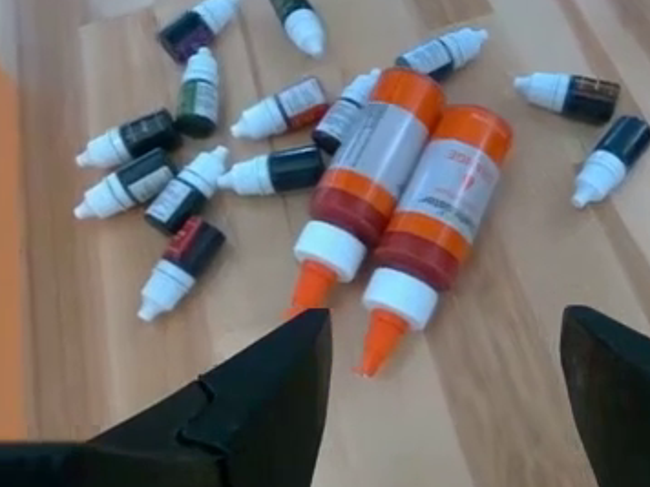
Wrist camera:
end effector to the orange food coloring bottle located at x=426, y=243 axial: 11.7cm.
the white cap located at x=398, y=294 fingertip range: 11.5cm.
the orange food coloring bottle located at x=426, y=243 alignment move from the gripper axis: Right 0.1cm / down 2.6cm.
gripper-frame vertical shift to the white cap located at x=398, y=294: Down 4.3cm.
